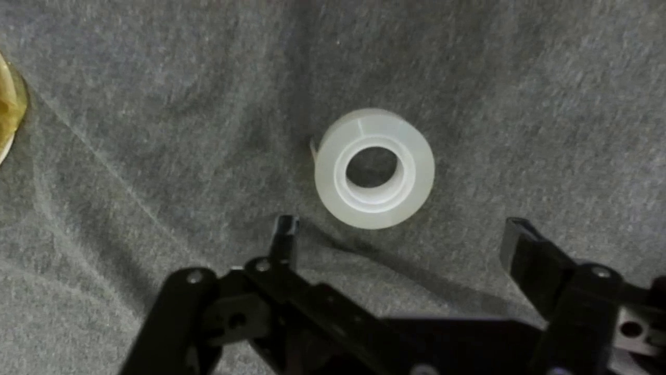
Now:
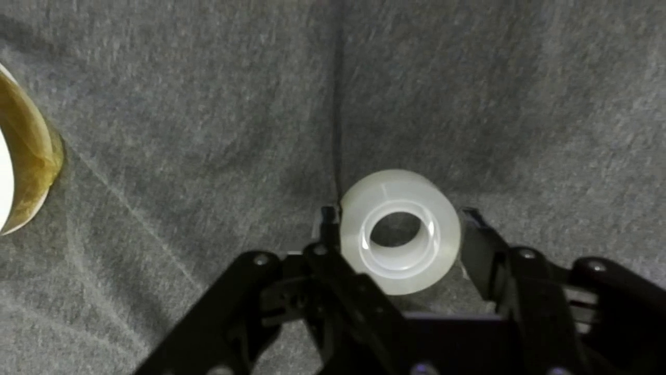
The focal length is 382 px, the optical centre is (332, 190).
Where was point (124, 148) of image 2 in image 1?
[85, 90]
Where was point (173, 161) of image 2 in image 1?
[135, 104]
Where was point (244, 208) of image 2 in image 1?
[208, 152]
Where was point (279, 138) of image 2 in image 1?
[239, 80]
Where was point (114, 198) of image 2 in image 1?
[79, 144]
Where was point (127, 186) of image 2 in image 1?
[89, 127]
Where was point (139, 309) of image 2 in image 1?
[109, 255]
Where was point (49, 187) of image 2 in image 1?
[14, 133]
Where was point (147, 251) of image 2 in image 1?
[115, 199]
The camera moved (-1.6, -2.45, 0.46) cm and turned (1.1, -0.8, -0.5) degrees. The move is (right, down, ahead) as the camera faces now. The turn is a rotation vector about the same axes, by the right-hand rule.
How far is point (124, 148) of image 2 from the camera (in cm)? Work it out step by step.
In image 1: (85, 90)
Lens distortion: small
Corrected for the turn = (85, 90) rotated by (-1.1, 0.8, 0.5) degrees = (95, 97)
Disparity in y = 97 - 148 = -51 px
Pixels from centre = 97 - 190 = -93 px
Depth = (focal length · move down - pixels from centre · move ahead) / disparity = (382 · (-2.45) - (-93) · 0.46) / (-51) = (-935.9 - (-42.78)) / (-51) = -893.12 / (-51) = 17.5 cm
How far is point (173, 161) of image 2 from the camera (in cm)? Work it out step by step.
In image 1: (135, 104)
Lens distortion: small
Corrected for the turn = (135, 104) rotated by (-1.1, 0.8, 0.5) degrees = (143, 111)
Disparity in y = 111 - 161 = -50 px
Pixels from centre = 111 - 190 = -79 px
Depth = (focal length · move down - pixels from centre · move ahead) / disparity = (382 · (-2.45) - (-79) · 0.46) / (-50) = (-935.9 - (-36.34)) / (-50) = -899.56 / (-50) = 18.0 cm
